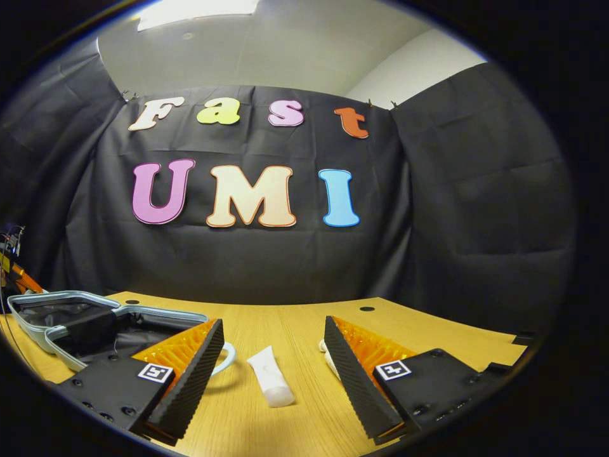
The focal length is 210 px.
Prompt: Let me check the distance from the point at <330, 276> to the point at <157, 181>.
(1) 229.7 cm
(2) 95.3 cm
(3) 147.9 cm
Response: 2

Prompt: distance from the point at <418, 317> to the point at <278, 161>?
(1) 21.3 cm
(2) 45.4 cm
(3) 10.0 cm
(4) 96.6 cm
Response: 4

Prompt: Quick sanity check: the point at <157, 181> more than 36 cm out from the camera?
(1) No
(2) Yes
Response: 2

